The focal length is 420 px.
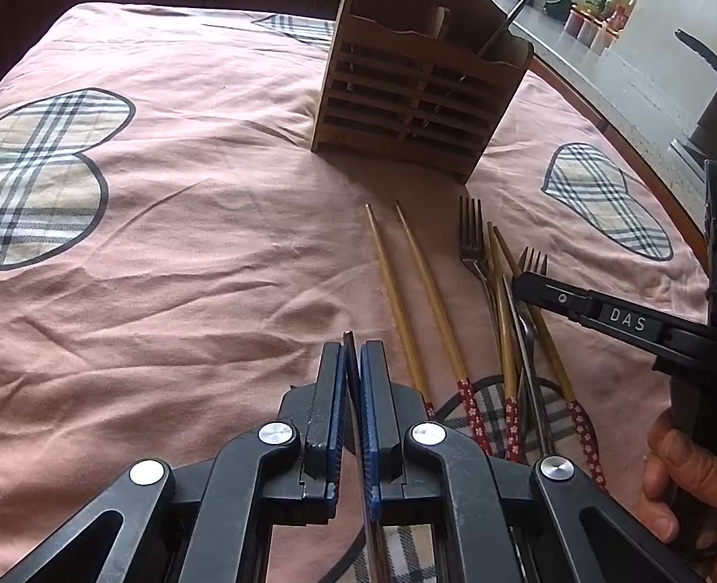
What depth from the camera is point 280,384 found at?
0.642 feet

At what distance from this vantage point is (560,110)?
1.817 ft

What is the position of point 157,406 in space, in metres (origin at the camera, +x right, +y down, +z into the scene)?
(-0.089, 0.054, 0.168)

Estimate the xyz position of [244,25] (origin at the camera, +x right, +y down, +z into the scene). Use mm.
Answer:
(-149, -345, 453)

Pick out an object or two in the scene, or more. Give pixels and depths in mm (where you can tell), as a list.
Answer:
- grey counter (606, 74)
- pink cloth (165, 223): 231 mm
- wooden holder (416, 101): 289 mm

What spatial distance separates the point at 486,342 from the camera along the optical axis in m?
0.249

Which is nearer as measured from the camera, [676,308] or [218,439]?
[218,439]

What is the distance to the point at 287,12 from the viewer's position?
1118 millimetres

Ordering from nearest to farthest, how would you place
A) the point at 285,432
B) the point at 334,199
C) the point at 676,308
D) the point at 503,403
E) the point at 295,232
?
1. the point at 285,432
2. the point at 503,403
3. the point at 295,232
4. the point at 334,199
5. the point at 676,308

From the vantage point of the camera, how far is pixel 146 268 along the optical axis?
0.208 m

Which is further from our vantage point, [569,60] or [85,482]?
[569,60]

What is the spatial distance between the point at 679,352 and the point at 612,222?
12.19 inches

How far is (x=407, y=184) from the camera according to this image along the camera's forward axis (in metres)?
0.324

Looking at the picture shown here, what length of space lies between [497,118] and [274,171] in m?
0.180

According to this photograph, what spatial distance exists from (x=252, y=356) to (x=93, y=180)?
0.538 ft

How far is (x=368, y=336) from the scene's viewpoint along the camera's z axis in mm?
228

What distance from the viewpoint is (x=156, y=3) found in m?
0.970

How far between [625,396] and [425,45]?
11.29 inches
